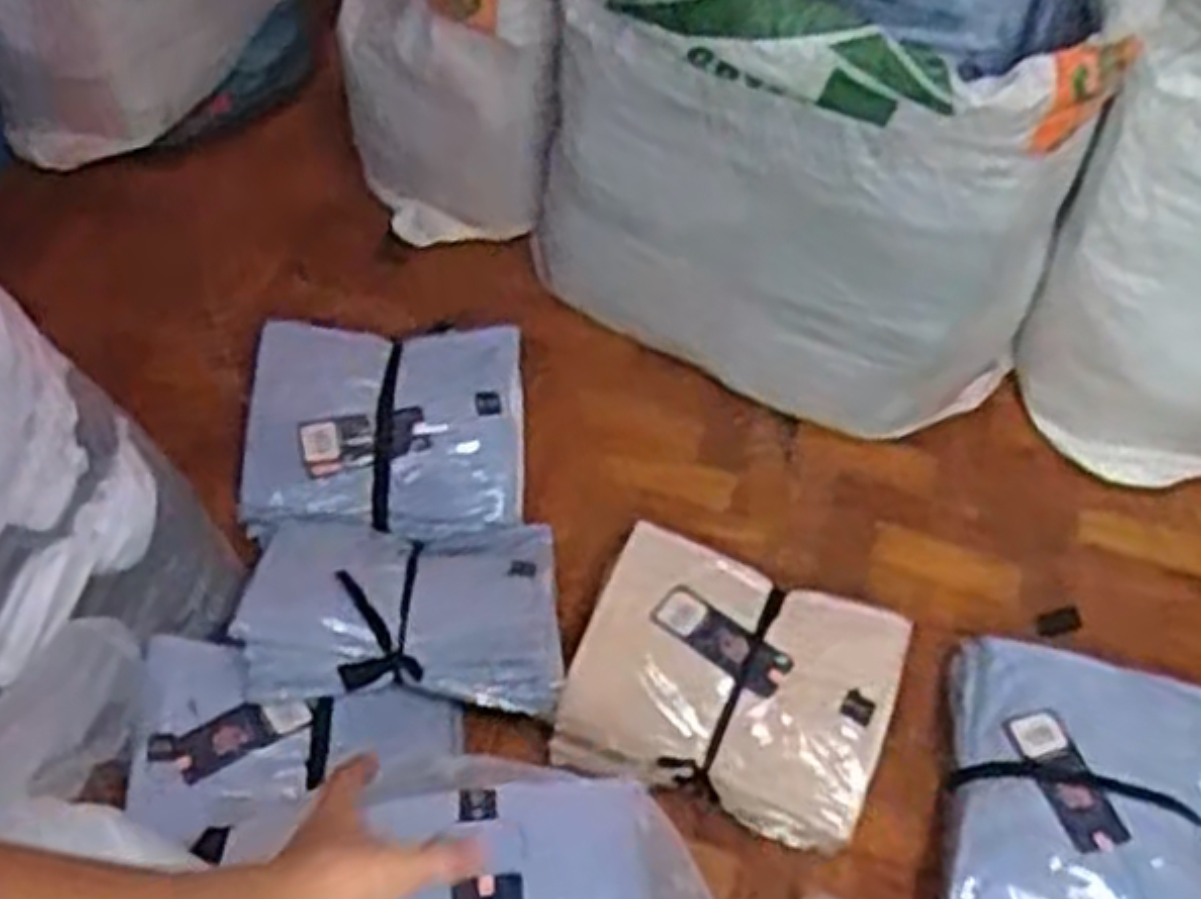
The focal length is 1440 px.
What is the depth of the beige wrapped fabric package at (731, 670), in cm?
123.7
